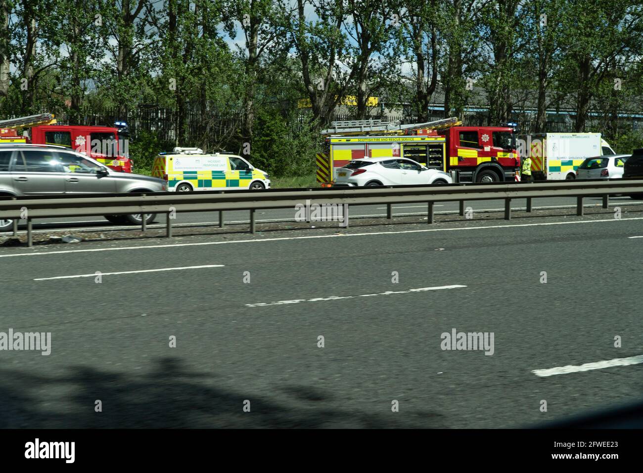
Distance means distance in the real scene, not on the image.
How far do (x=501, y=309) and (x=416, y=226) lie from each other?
778cm

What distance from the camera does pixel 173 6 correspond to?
34.1 m

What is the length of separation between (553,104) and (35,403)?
49515 mm

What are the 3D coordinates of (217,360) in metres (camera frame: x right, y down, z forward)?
(-0.71, 0.85, 5.06)

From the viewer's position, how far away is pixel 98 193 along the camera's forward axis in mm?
15609

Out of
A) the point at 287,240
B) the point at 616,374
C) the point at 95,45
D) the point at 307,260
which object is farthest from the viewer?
the point at 95,45

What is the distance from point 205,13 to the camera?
34188 mm

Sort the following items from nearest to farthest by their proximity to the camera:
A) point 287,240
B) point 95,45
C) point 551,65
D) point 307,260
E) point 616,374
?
1. point 616,374
2. point 307,260
3. point 287,240
4. point 95,45
5. point 551,65

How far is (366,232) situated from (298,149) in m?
24.7

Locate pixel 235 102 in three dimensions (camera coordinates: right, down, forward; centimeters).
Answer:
(-431, -670, 3681)

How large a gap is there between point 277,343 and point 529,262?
5.13m

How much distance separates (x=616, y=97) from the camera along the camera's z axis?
48.8 metres

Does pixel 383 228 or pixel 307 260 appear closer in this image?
pixel 307 260

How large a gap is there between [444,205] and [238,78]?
711 inches

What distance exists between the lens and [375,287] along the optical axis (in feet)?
26.1

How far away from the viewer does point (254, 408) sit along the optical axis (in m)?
4.07

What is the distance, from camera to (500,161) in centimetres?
3058

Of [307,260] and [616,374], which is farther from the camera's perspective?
[307,260]

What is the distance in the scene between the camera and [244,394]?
14.2 feet

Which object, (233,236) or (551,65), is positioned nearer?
(233,236)

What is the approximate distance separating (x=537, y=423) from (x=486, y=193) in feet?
40.7

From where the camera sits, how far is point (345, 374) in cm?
473
